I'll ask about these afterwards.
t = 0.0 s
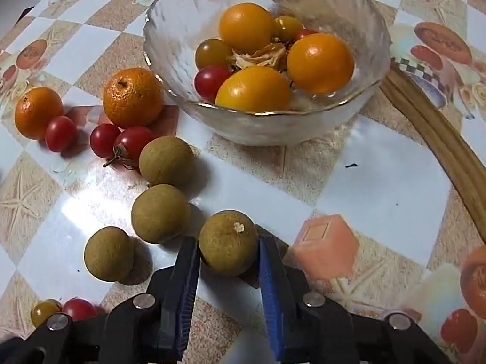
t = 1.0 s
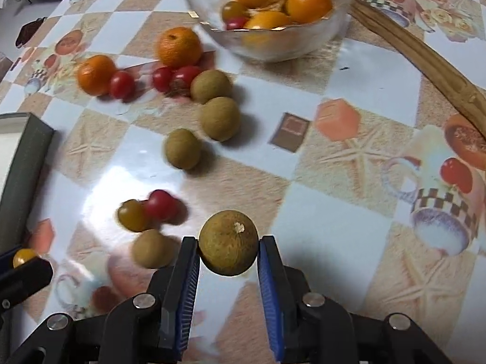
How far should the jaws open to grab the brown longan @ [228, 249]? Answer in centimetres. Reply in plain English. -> For the brown longan @ [228, 249], the width is 2.4 centimeters.
